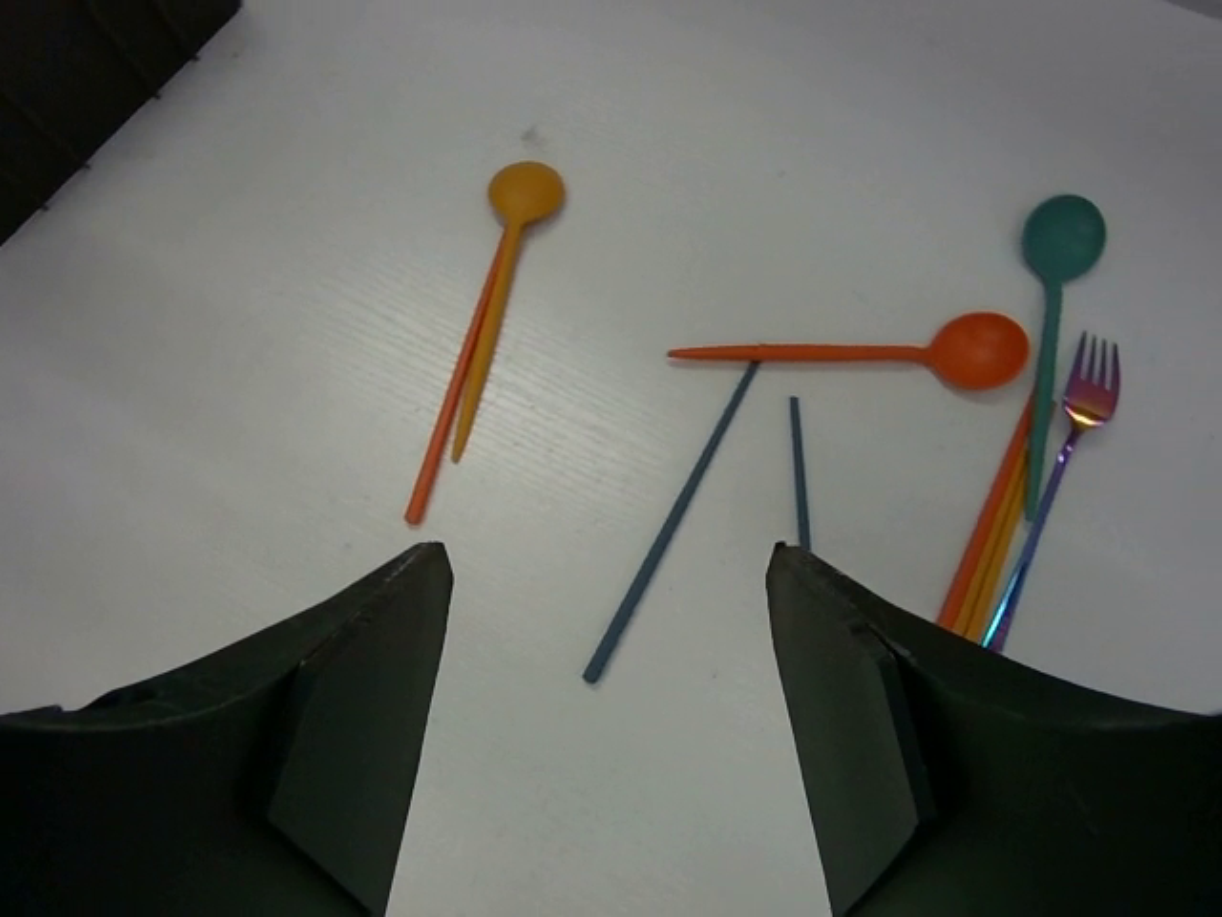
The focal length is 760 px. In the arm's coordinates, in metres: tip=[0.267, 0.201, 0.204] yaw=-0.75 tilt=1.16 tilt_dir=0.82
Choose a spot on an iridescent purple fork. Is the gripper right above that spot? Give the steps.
Iridescent purple fork: pixel (1093, 390)
Spot straight below the gripper: (620, 634)
Gap right in the picture ≈ 0.228 m
Gap up in the picture ≈ 0.111 m
Picture right, in the arm's axes = (cos(yaw), sin(yaw)) = (cos(-0.75), sin(-0.75)) = (0.732, -0.682)
Picture up, in the arm's axes = (-sin(yaw), cos(yaw)) = (0.682, 0.732)
Move = gap right × picture right + gap up × picture up = 0.228 × (0.732, -0.682) + 0.111 × (0.682, 0.732) = (0.243, -0.074) m
Goal = tip + move = (0.267, 0.201) + (0.243, -0.074) = (0.510, 0.127) m
Length of the move = √(0.243² + (-0.074)²) = 0.254 m
Lined up (within 0.02 m)? 0.254 ≥ 0.02, so no
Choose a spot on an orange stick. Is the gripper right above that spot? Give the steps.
Orange stick: pixel (422, 491)
Spot straight below the gripper: (620, 634)
Gap right in the picture ≈ -0.095 m
Gap up in the picture ≈ 0.068 m
Picture right, in the arm's axes = (cos(yaw), sin(yaw)) = (cos(-0.75), sin(-0.75)) = (0.732, -0.682)
Picture up, in the arm's axes = (-sin(yaw), cos(yaw)) = (0.682, 0.732)
Move = gap right × picture right + gap up × picture up = -0.095 × (0.732, -0.682) + 0.068 × (0.682, 0.732) = (-0.023, 0.115) m
Goal = tip + move = (0.267, 0.201) + (-0.023, 0.115) = (0.244, 0.316) m
Length of the move = √((-0.023)² + 0.115²) = 0.117 m
Lined up (within 0.02 m)? 0.117 ≥ 0.02, so no
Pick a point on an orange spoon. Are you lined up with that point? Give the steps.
Orange spoon: pixel (978, 352)
Spot straight below the gripper: (620, 634)
Gap right in the picture ≈ 0.175 m
Gap up in the picture ≈ 0.130 m
Picture right, in the arm's axes = (cos(yaw), sin(yaw)) = (cos(-0.75), sin(-0.75)) = (0.732, -0.682)
Picture up, in the arm's axes = (-sin(yaw), cos(yaw)) = (0.682, 0.732)
Move = gap right × picture right + gap up × picture up = 0.175 × (0.732, -0.682) + 0.130 × (0.682, 0.732) = (0.217, -0.024) m
Goal = tip + move = (0.267, 0.201) + (0.217, -0.024) = (0.484, 0.177) m
Length of the move = √(0.217² + (-0.024)²) = 0.218 m
Lined up (within 0.02 m)? 0.218 ≥ 0.02, so no
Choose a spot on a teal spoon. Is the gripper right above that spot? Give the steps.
Teal spoon: pixel (1066, 230)
Spot straight below the gripper: (620, 634)
Gap right in the picture ≈ 0.231 m
Gap up in the picture ≈ 0.199 m
Picture right, in the arm's axes = (cos(yaw), sin(yaw)) = (cos(-0.75), sin(-0.75)) = (0.732, -0.682)
Picture up, in the arm's axes = (-sin(yaw), cos(yaw)) = (0.682, 0.732)
Move = gap right × picture right + gap up × picture up = 0.231 × (0.732, -0.682) + 0.199 × (0.682, 0.732) = (0.305, -0.012) m
Goal = tip + move = (0.267, 0.201) + (0.305, -0.012) = (0.572, 0.189) m
Length of the move = √(0.305² + (-0.012)²) = 0.305 m
Lined up (within 0.02 m)? 0.305 ≥ 0.02, so no
